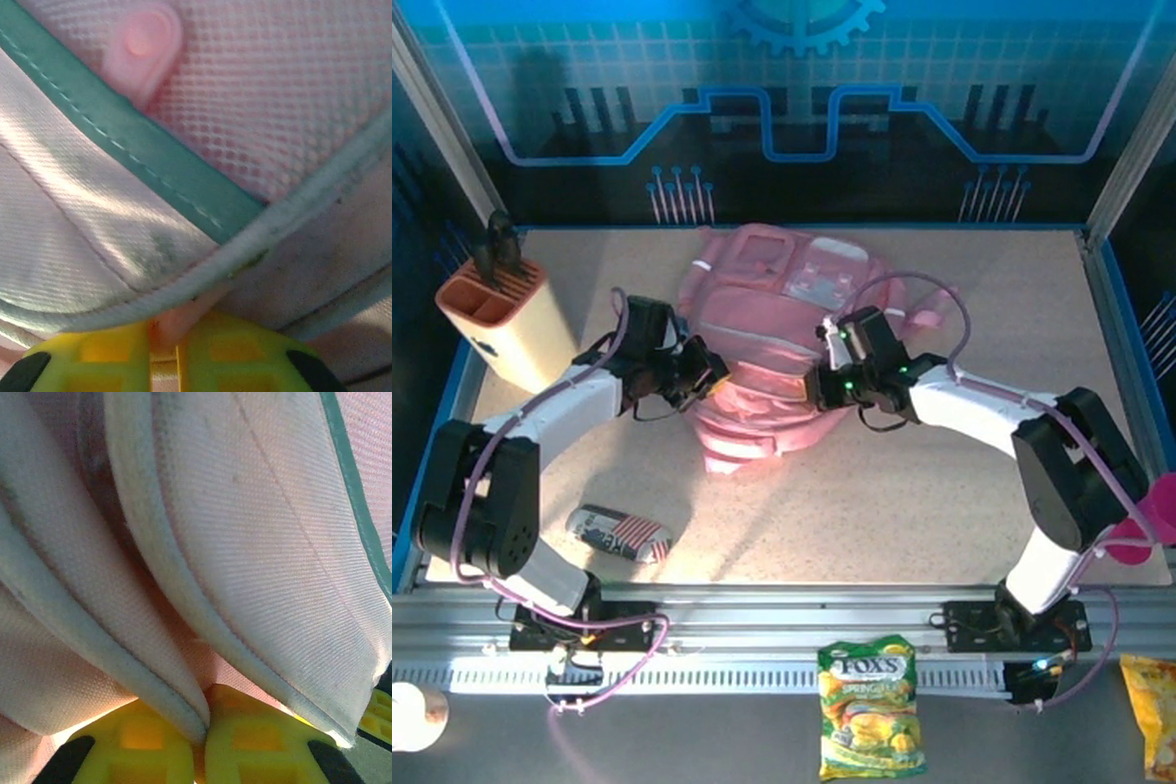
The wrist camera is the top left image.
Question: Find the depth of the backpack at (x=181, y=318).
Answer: 2.8 inches

